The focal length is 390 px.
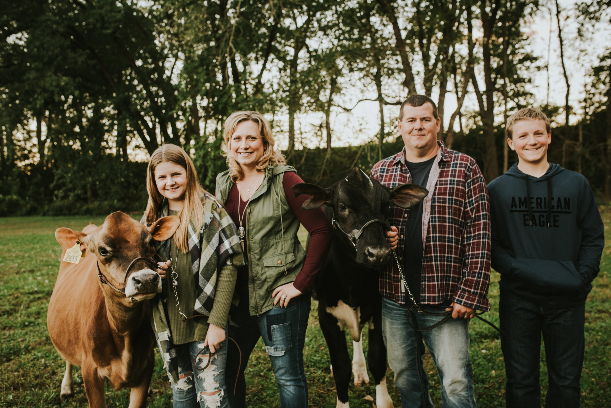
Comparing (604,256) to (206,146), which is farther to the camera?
(206,146)

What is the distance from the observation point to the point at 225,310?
2465 millimetres

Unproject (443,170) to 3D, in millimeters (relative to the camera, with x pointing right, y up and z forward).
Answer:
(950, 233, 2689)

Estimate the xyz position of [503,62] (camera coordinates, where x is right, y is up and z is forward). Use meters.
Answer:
(9.73, 6.97, 19.28)

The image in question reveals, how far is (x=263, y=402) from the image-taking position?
3.80 meters

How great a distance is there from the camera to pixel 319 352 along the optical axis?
15.8 feet

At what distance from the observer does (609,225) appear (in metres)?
13.4

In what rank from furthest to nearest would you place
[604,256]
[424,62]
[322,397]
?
[424,62] > [604,256] > [322,397]

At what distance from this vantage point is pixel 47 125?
76.1 ft

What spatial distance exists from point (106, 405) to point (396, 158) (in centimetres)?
289

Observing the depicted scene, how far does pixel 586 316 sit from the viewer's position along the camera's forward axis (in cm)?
553

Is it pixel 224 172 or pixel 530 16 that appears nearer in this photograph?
pixel 224 172

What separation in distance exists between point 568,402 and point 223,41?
45.6 feet

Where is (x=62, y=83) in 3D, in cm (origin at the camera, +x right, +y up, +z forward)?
(-1083, 538, 1745)

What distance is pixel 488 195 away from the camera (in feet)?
8.78

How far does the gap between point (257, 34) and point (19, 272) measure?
1225 cm

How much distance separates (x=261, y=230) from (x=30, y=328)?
489cm

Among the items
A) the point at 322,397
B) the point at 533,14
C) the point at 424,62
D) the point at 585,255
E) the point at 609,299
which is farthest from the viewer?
the point at 533,14

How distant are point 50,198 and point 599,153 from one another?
35.0 metres

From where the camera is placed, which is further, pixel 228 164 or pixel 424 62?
pixel 424 62

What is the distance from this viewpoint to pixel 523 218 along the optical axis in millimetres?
2732

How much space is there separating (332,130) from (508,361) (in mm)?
11454

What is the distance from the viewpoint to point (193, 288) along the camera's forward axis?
259cm
